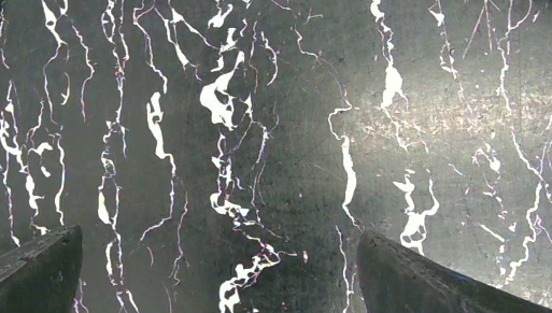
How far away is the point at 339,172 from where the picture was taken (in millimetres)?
336

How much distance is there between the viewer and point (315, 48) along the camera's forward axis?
34.3cm

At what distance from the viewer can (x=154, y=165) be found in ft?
1.187

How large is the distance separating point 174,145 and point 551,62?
0.261 meters

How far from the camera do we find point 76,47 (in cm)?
37.8

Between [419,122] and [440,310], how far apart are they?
0.812ft

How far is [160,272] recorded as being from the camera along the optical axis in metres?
0.358

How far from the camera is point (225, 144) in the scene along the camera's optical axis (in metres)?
0.352

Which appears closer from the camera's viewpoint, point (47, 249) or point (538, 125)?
point (47, 249)

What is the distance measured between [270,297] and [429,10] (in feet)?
0.752

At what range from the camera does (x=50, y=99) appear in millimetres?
381

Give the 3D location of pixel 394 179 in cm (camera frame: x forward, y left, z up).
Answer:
(33.0, -8.0, -1.6)

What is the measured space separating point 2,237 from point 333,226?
0.947 ft

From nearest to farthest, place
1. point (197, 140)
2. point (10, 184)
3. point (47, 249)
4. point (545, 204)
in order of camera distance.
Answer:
point (47, 249) < point (545, 204) < point (197, 140) < point (10, 184)

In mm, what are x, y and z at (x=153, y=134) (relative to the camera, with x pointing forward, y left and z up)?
(363, 98, 17)

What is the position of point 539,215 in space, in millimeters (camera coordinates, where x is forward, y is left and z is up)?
(313, -167, -38)

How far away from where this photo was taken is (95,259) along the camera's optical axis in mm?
369

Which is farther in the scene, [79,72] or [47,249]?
[79,72]

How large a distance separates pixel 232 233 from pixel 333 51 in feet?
0.497

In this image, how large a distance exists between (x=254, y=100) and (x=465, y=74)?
14.3 centimetres

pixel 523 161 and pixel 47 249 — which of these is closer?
pixel 47 249

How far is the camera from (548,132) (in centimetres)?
31.5

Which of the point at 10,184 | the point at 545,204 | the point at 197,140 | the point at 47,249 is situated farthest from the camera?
the point at 10,184
